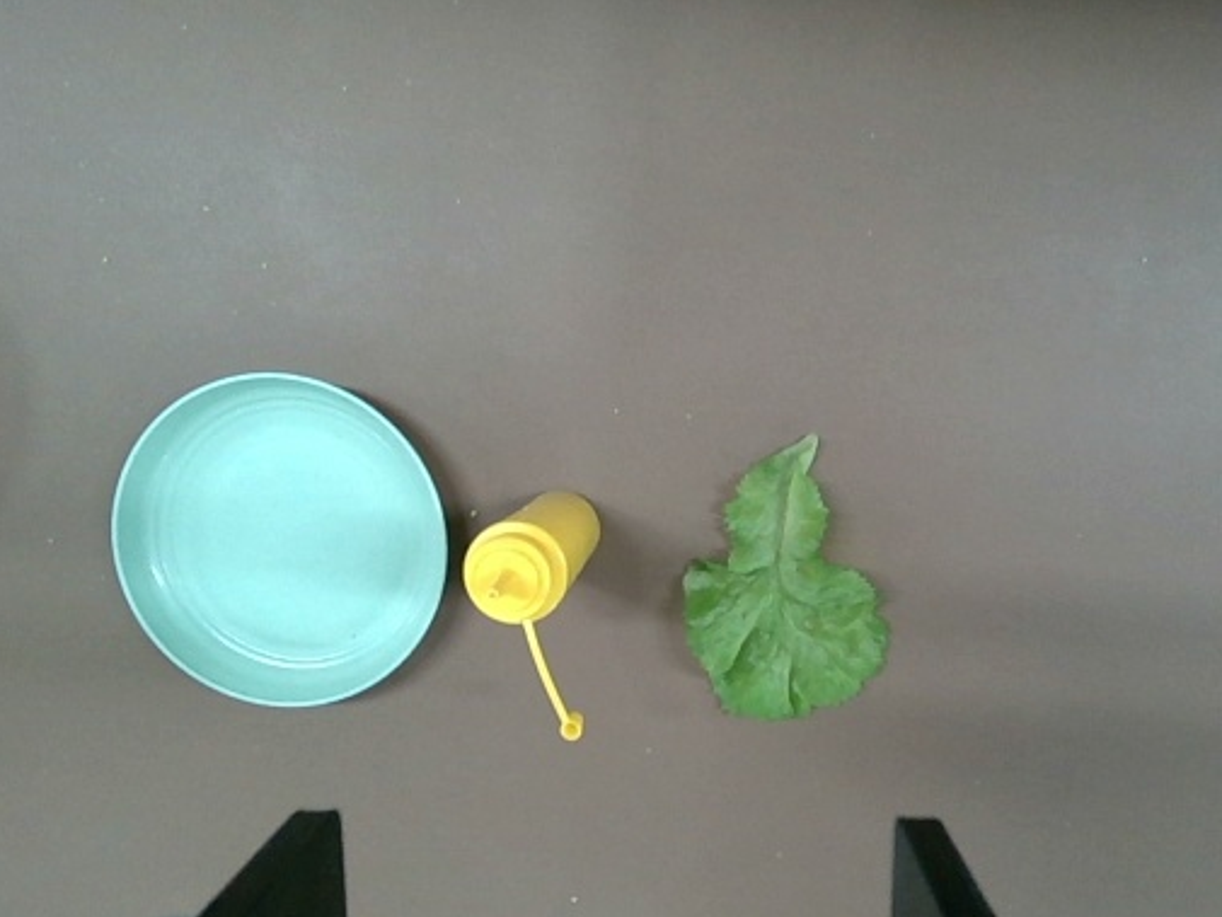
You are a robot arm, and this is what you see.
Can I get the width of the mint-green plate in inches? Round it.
8

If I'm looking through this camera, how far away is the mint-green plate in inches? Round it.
22

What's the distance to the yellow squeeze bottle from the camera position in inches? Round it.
16

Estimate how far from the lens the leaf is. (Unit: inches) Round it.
22

